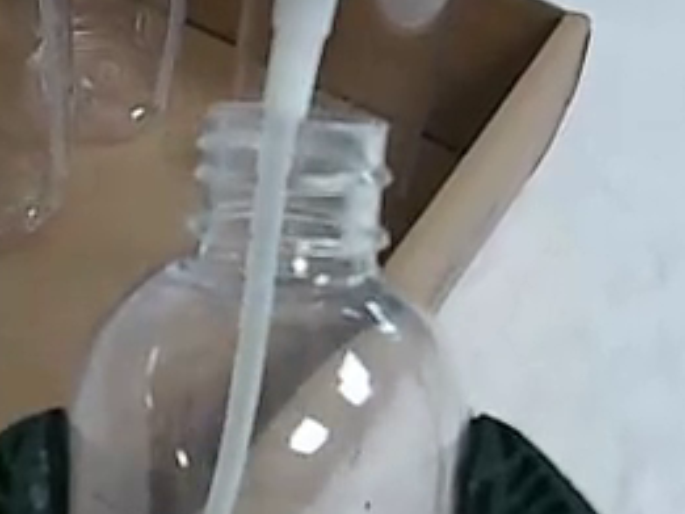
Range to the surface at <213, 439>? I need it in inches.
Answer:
4.9 inches
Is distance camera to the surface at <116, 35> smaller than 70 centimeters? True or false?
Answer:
True
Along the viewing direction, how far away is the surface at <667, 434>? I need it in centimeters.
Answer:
25.8 centimeters
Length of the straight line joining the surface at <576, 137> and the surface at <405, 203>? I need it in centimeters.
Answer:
6.0 centimeters
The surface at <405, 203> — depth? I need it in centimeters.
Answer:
28.2 centimeters
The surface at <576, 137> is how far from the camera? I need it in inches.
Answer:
12.4 inches
